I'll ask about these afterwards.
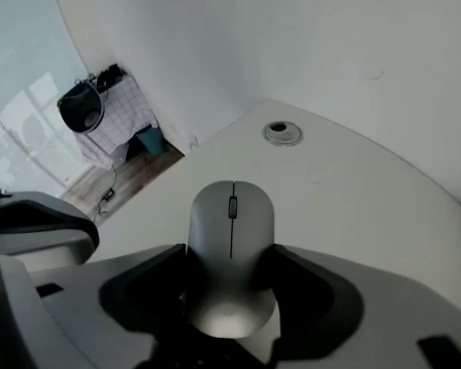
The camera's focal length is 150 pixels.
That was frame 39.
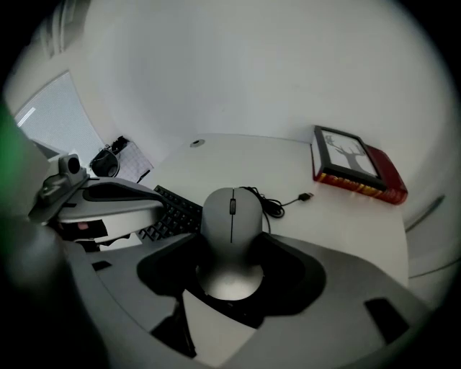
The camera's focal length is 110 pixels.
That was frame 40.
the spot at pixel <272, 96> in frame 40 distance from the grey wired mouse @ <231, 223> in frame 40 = 0.351 m.
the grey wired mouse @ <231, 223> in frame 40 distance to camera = 0.094 m.
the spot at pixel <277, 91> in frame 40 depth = 0.238 m.
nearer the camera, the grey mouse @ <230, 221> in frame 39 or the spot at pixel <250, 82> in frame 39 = The grey mouse @ <230, 221> in frame 39.
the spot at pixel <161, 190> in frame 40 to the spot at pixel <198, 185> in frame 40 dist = 0.100 m.
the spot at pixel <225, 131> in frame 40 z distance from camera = 0.434 m.
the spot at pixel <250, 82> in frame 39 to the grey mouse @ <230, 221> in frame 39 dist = 0.333 m.
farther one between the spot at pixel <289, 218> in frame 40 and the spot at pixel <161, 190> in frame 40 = The spot at pixel <161, 190> in frame 40.
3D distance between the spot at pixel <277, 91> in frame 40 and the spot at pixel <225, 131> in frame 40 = 0.251 m.
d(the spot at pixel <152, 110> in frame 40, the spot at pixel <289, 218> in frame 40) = 0.852 m.
